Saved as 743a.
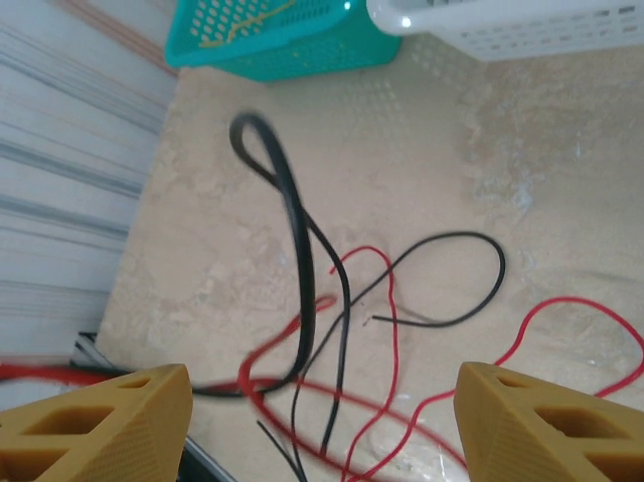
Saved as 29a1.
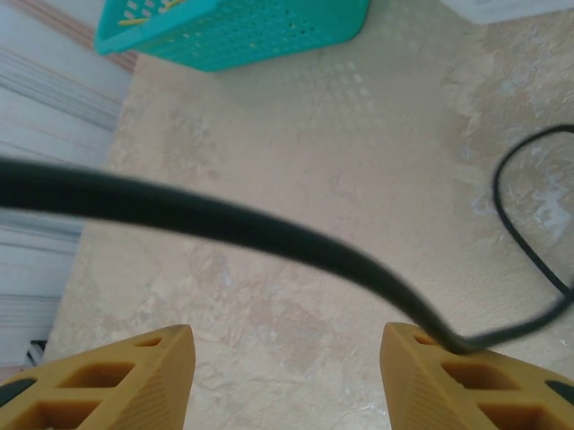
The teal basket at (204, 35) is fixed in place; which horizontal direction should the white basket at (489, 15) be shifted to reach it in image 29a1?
left
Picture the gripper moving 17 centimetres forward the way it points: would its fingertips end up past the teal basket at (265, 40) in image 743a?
no
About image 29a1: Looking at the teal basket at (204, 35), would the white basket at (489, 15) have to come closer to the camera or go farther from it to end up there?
farther
